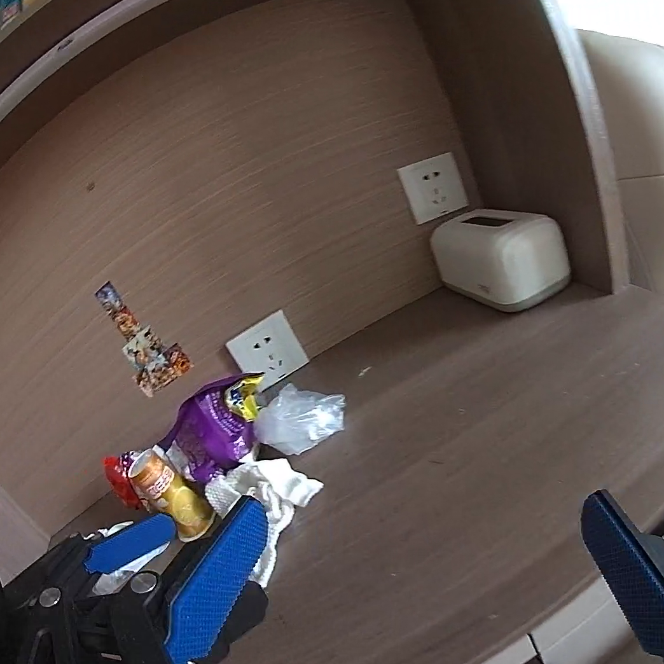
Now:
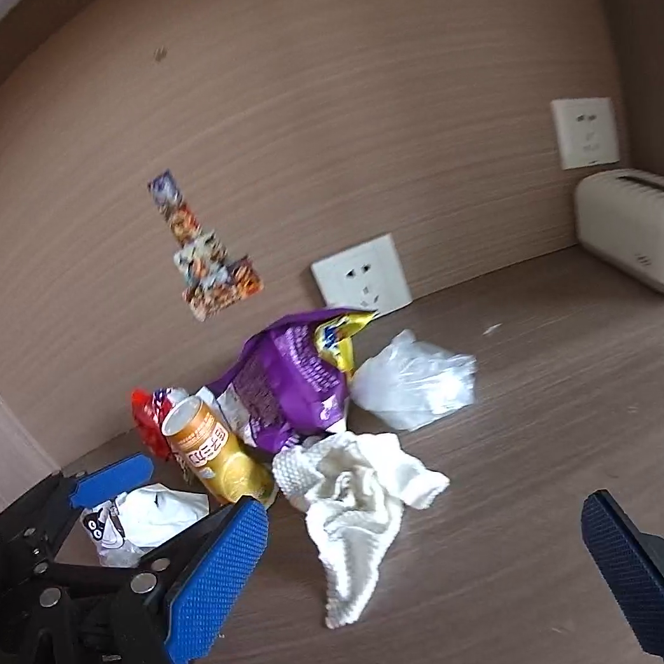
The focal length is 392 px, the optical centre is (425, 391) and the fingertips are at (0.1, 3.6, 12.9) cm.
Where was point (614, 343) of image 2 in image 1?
[456, 363]
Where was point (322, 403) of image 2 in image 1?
[233, 443]
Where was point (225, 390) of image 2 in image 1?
[171, 446]
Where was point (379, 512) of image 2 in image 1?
[274, 511]
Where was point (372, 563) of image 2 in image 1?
[272, 547]
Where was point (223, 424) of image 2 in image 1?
[170, 467]
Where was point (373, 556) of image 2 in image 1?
[271, 540]
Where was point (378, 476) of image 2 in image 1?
[272, 486]
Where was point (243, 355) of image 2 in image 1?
[178, 418]
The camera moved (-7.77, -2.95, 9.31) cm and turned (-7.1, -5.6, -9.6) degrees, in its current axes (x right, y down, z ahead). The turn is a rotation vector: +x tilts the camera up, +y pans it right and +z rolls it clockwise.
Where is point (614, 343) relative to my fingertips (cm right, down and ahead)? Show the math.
Match in image 1: (456, 363)
Lens distortion: too large to triangulate
Depth by eye ≈ 29.5 cm
Right of the camera ≈ 15.6 cm
Down from the camera ≈ -3.9 cm
Offset = (right, down, depth) - fingertips = (15.6, -3.9, 29.5) - (0.1, 3.6, 12.9) = (15.5, -7.5, 16.6) cm
Between the fingers? no
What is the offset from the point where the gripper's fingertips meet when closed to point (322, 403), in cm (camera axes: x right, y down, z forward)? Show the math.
Match in image 1: (233, 443)
Lens distortion: too large to triangulate
Depth by eye ≈ 25.0 cm
Right of the camera = (x - centre x) * depth / focal length = (322 - 425) * 25.0 / 392 = -6.6 cm
Down from the camera = (y - centre y) * depth / focal length = (403 - 391) * 25.0 / 392 = 0.8 cm
Offset = (right, down, depth) - fingertips = (-6.6, 0.8, 25.0) - (0.1, 3.6, 12.9) = (-6.7, -2.8, 12.1) cm
Between the fingers? no
